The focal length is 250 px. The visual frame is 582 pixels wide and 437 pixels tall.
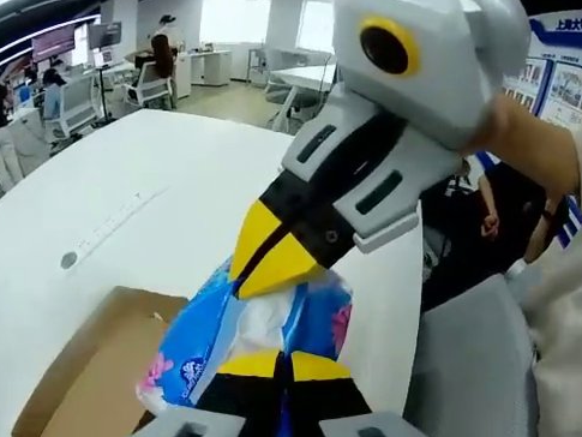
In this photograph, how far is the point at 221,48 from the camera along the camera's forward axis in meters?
3.788

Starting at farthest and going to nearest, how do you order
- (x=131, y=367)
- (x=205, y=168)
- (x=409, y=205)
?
(x=205, y=168)
(x=131, y=367)
(x=409, y=205)

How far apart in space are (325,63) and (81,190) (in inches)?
150.29

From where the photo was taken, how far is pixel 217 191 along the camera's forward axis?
1.735 feet

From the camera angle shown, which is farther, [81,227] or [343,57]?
[81,227]

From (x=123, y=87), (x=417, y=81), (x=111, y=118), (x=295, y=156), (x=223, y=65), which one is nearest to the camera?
(x=417, y=81)

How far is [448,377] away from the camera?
0.254m

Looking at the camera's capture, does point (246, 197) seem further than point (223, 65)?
No

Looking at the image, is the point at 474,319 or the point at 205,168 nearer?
the point at 474,319

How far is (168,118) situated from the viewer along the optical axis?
33.77 inches

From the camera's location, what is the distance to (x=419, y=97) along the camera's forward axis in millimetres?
85

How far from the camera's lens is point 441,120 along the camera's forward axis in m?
0.085

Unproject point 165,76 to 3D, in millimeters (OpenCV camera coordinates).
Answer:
(-1387, -1616, 2247)

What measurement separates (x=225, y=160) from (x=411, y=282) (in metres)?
0.521

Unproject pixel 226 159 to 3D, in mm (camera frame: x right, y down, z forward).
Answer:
(-169, -157, 639)

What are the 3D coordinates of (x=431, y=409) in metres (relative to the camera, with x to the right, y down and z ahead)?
(0.199, 0.261, 0.235)

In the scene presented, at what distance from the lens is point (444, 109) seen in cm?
8.0

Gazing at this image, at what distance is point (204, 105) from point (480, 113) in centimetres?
361.8

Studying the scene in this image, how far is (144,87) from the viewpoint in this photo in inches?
83.18

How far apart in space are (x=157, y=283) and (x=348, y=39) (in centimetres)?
38.3

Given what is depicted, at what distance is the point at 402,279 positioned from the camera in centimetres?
41.3

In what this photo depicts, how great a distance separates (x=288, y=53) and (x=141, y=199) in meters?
4.064

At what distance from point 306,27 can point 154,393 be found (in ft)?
15.139
